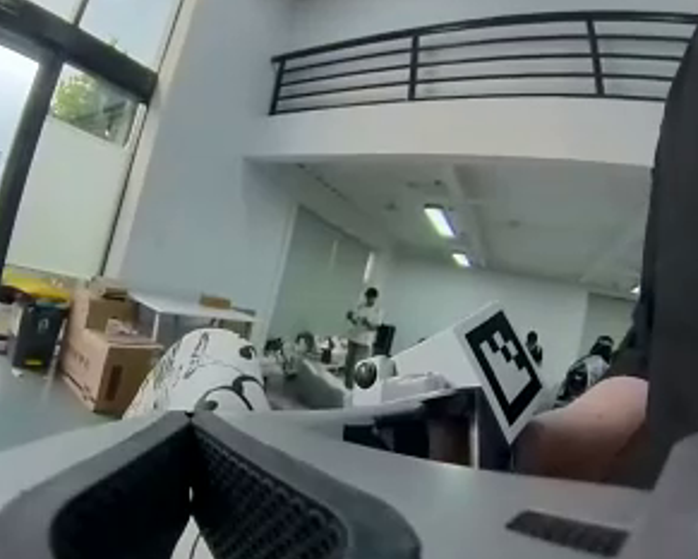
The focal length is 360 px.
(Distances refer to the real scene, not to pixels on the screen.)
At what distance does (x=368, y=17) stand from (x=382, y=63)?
2.076ft

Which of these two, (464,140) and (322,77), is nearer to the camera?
(464,140)

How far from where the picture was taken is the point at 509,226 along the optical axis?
4.640 metres

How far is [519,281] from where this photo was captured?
6.393 meters

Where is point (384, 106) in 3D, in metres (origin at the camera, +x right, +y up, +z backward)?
(0.360, 1.368, -2.894)

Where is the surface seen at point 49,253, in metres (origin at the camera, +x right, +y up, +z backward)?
(-2.170, 0.154, -2.040)

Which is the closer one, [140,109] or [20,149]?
[20,149]

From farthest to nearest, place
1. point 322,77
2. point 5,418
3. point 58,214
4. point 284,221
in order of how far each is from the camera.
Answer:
1. point 284,221
2. point 322,77
3. point 58,214
4. point 5,418

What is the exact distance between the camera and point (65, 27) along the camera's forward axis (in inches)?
66.58

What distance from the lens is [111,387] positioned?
183.3cm

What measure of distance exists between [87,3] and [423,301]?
6515 millimetres

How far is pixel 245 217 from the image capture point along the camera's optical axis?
3.585 metres

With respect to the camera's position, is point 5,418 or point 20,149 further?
point 20,149

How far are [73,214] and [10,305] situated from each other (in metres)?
0.871

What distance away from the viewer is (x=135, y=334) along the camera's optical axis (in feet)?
7.113

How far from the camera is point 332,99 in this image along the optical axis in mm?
3256

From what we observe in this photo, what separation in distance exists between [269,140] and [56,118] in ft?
6.441

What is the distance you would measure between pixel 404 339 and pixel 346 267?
1.813 meters

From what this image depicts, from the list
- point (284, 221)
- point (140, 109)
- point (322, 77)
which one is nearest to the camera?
point (140, 109)

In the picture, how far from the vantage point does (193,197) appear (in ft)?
9.597

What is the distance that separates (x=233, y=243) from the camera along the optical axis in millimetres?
3499

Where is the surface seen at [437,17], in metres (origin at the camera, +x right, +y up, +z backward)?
(0.965, 2.223, -2.949)

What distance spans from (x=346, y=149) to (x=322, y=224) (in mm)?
2252
